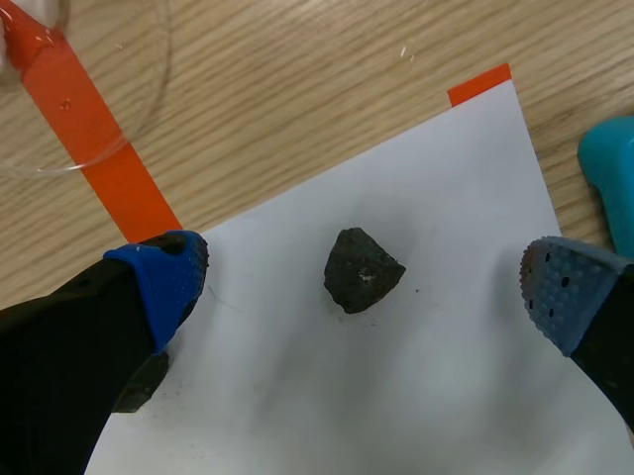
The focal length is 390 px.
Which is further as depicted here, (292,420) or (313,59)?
(292,420)

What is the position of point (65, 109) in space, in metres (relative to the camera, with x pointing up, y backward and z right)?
(0.043, -0.121, -0.080)

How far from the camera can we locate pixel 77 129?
0.12m

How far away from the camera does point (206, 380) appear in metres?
0.15

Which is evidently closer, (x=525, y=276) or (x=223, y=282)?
(x=525, y=276)

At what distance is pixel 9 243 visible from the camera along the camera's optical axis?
5.29 inches

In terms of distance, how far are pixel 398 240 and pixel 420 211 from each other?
0.01 metres

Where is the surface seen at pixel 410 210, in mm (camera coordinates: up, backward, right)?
(12, -129, 30)

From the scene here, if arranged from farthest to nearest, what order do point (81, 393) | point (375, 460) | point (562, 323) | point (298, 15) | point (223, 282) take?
point (375, 460) → point (223, 282) → point (298, 15) → point (562, 323) → point (81, 393)

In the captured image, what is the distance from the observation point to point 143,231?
0.435ft

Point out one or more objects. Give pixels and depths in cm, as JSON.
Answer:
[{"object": "dark mineral", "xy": [361, 269], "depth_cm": 11.7}]

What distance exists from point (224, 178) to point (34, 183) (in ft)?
0.21

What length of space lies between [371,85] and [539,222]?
0.235 ft

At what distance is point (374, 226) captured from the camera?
5.16 inches

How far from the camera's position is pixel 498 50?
0.12 metres

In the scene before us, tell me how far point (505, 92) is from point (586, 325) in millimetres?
73

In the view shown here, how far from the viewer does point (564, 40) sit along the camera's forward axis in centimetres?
11.4

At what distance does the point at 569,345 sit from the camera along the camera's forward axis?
0.09m
